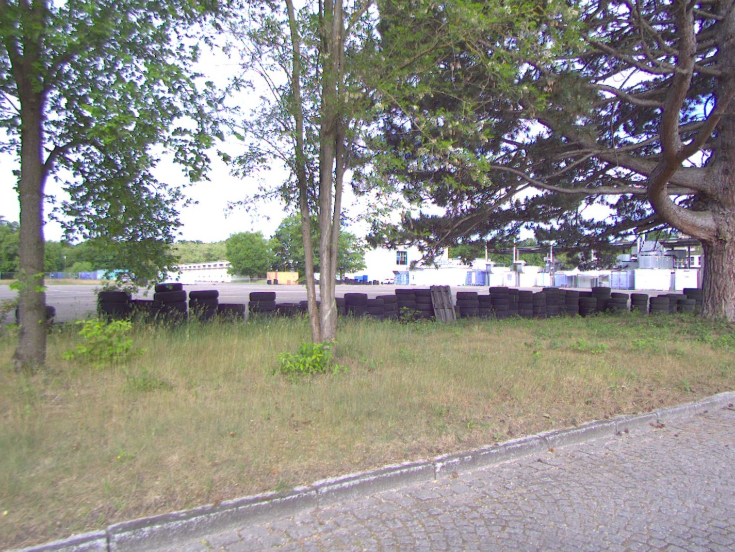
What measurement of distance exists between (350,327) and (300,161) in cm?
501

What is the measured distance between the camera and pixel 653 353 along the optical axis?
26.6ft

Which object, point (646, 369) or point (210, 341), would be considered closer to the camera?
point (646, 369)

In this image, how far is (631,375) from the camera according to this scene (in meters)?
6.66

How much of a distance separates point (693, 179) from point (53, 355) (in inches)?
571

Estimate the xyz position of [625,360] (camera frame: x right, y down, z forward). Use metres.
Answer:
(3.82, 1.20, 7.68)

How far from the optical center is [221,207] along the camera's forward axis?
25.8ft

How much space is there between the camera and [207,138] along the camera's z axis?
545 centimetres

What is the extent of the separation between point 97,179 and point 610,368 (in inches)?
297

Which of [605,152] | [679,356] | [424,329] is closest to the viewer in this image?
[679,356]

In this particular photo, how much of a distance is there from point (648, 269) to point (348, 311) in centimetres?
7291

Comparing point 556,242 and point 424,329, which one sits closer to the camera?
point 424,329

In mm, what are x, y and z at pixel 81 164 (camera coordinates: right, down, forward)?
(-4543, -1690, 7896)

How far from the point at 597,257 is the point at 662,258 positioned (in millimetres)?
63501

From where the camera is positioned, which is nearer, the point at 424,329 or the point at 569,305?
the point at 424,329

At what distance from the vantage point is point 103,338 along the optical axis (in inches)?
250

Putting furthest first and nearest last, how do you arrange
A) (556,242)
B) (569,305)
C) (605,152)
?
(556,242)
(569,305)
(605,152)

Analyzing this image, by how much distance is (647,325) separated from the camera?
36.1ft

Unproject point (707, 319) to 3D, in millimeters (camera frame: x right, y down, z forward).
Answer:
(8301, 1028, 12711)

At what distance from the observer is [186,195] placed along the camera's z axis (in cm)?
955

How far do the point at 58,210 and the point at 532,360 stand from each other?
7108mm

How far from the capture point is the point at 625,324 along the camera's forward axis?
12230 mm

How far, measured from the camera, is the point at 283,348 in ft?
24.9
